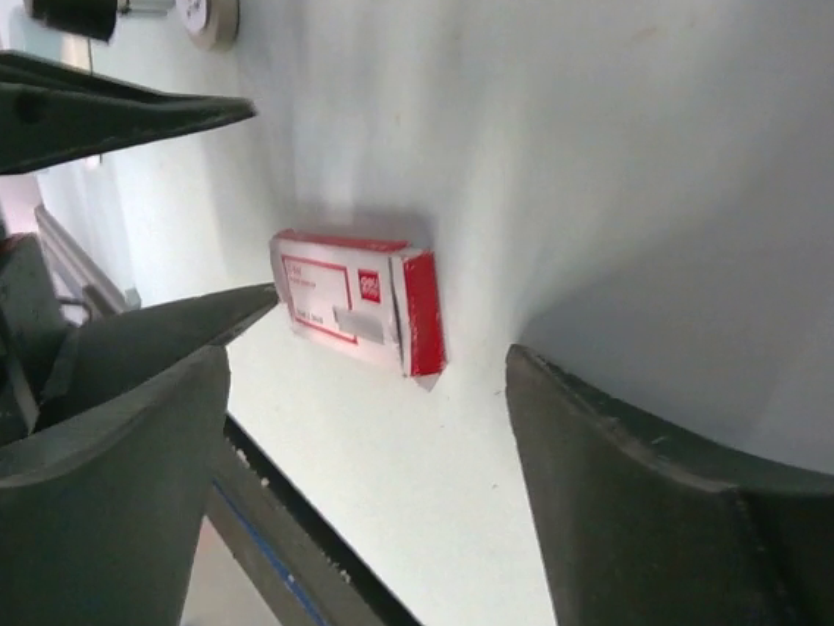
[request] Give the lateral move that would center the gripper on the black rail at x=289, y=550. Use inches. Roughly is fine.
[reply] left by 2 inches
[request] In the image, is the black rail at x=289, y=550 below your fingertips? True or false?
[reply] true
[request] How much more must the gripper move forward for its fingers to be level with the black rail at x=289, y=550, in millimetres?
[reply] 11 millimetres
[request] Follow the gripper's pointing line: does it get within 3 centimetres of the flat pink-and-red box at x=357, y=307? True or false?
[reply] true
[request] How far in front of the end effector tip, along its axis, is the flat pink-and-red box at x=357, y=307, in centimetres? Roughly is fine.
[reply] 3 centimetres
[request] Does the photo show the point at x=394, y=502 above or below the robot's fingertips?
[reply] below
